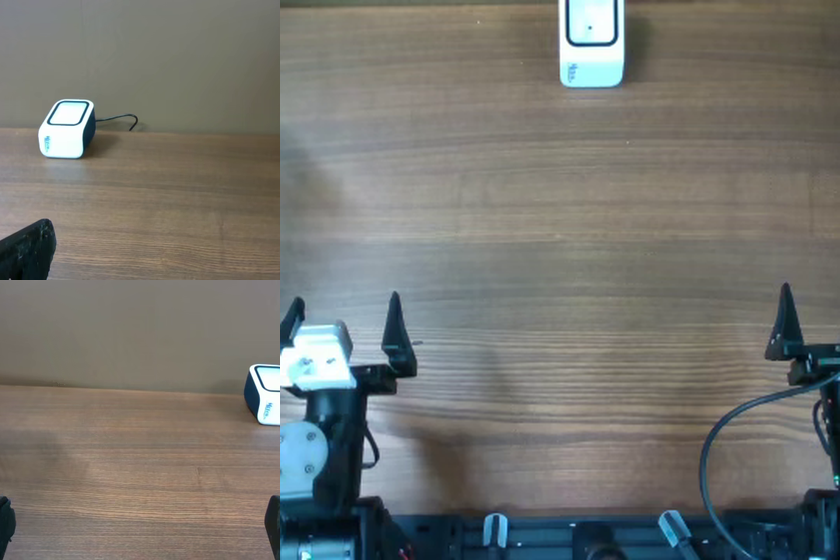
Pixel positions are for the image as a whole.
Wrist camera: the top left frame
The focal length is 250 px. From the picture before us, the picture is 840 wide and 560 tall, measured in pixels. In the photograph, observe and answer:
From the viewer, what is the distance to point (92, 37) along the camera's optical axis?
0.579m

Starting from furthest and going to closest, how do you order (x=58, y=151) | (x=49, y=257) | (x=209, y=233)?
1. (x=58, y=151)
2. (x=209, y=233)
3. (x=49, y=257)

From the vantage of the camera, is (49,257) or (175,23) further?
(175,23)

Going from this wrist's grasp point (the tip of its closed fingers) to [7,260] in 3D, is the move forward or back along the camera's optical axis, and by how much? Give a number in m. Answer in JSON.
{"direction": "back", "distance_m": 0.019}

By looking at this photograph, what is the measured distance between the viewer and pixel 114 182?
0.450 metres

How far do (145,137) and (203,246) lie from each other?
34.0 cm

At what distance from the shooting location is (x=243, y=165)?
0.474 m

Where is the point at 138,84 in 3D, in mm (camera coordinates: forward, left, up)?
(607, 3, 132)

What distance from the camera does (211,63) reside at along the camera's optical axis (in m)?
0.556

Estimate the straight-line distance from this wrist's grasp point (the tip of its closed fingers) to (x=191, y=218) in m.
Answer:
0.280

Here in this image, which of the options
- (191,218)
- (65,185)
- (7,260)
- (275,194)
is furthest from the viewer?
(65,185)

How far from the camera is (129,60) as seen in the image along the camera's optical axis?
1.925ft

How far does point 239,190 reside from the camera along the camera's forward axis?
40.6 cm

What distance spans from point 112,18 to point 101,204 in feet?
1.293

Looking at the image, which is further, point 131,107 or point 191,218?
point 131,107

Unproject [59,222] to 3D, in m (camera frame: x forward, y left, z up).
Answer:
(0.370, 0.110, -0.115)

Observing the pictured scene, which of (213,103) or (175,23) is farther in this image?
(213,103)

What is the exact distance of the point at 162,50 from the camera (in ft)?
1.851

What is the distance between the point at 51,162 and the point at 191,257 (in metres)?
0.336

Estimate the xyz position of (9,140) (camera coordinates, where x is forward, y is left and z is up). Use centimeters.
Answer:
(62.5, 29.5, -0.1)

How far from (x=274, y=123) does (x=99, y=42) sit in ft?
1.501

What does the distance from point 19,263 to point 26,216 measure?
33.7 cm

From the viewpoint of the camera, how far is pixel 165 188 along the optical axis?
42.4 cm

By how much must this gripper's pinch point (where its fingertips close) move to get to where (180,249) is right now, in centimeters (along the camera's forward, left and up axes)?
(21.6, -3.8, -10.1)

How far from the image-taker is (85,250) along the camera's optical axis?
1.053 ft

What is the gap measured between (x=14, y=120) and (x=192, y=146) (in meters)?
0.467

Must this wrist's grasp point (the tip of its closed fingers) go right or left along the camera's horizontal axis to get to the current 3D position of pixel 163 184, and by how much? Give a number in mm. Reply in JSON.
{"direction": "right", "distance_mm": 28}
